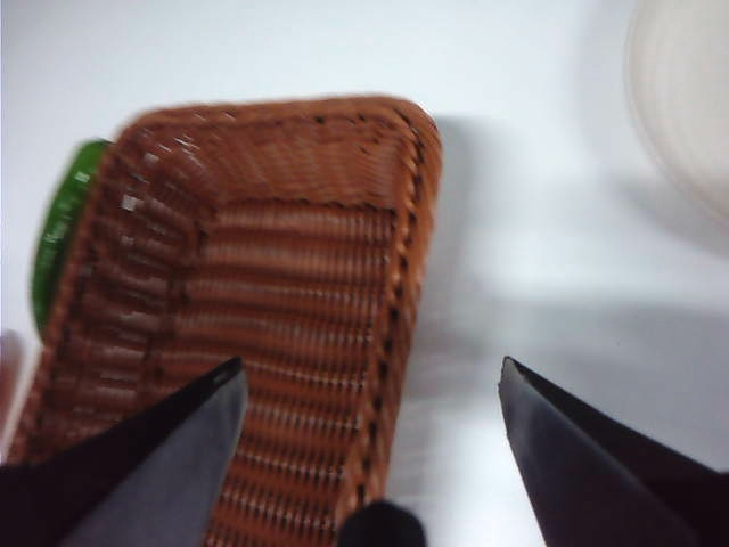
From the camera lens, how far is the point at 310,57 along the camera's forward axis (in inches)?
13.11

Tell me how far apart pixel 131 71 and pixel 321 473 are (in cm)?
41.0

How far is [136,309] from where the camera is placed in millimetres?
291

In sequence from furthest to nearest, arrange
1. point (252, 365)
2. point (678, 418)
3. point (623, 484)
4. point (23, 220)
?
point (23, 220) → point (252, 365) → point (678, 418) → point (623, 484)

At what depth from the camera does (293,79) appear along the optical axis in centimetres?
33.4

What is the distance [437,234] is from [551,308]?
2.70 inches

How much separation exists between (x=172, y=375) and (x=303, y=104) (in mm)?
170

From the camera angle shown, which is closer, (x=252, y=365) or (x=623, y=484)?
(x=623, y=484)

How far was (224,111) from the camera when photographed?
0.856ft

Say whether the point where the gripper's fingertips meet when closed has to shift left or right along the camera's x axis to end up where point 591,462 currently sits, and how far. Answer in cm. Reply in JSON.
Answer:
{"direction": "right", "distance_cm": 3.1}

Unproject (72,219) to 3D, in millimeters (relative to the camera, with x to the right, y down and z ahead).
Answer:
(-170, -30, 291)

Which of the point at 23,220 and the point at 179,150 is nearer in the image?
the point at 179,150

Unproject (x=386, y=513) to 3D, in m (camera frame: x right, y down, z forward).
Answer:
(0.003, 0.046, 0.099)

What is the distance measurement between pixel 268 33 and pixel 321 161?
148mm

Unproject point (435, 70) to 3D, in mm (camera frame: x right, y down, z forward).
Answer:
(35, -115, 294)

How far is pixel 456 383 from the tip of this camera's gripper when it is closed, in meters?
0.130

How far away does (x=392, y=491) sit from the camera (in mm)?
235

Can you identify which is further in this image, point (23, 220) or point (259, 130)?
point (23, 220)

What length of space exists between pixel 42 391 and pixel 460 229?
0.223 meters

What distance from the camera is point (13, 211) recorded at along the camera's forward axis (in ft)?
1.361

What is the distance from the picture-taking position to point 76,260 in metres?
0.264

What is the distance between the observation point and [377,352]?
0.650 feet

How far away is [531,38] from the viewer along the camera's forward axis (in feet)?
0.905

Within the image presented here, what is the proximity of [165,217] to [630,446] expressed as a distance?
281mm

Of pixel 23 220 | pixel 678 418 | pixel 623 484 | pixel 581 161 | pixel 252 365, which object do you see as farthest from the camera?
pixel 23 220

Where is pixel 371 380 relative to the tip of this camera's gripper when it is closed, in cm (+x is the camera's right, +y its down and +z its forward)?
(-0.2, 1.2, 7.2)

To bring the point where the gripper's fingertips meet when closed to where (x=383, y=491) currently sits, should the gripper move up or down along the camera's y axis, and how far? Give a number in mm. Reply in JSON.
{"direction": "down", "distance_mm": 62}
